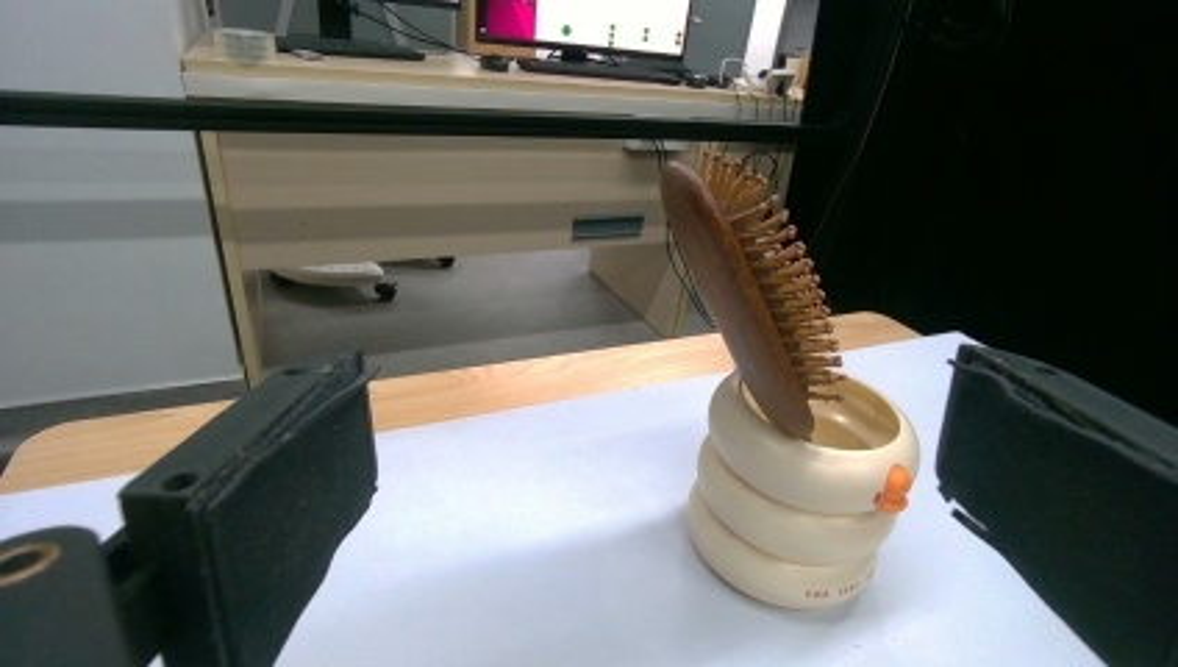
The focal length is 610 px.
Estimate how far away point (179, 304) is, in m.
1.249
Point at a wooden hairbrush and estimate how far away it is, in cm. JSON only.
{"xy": [751, 268], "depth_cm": 23.2}
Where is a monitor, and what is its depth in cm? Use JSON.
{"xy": [579, 29], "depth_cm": 166.3}
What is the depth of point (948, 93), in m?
1.353
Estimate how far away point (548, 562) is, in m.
0.321
